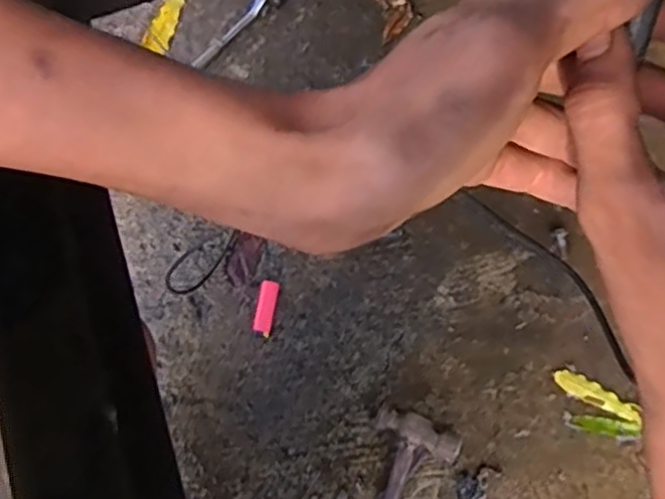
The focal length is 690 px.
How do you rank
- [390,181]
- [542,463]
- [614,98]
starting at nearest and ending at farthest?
[390,181], [614,98], [542,463]

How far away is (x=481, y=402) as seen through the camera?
876 mm

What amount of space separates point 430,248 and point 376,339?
14.3 cm

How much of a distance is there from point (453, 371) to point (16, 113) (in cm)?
76.3

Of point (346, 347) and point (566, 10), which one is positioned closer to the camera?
point (566, 10)

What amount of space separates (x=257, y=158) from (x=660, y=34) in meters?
0.147

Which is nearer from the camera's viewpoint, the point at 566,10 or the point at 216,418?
the point at 566,10

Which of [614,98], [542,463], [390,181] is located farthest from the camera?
[542,463]

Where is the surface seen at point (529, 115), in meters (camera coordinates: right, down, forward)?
(0.069, -0.047, 0.242)

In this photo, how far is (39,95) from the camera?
0.184 meters

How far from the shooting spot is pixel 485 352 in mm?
889

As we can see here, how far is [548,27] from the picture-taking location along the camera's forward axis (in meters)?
0.179

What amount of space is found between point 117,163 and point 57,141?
1.7 cm

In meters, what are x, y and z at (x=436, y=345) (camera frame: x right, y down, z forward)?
(0.134, 0.125, 0.892)

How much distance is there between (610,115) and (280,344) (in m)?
0.725

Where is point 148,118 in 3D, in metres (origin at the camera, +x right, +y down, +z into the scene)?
(-0.049, -0.035, 0.185)

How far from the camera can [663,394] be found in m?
0.222

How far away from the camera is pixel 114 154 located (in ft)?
0.629

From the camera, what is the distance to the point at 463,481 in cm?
85.3

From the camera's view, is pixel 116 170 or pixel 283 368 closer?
pixel 116 170

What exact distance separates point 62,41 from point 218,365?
0.739 metres

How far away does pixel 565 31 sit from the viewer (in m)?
0.183

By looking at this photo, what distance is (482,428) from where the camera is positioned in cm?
86.8
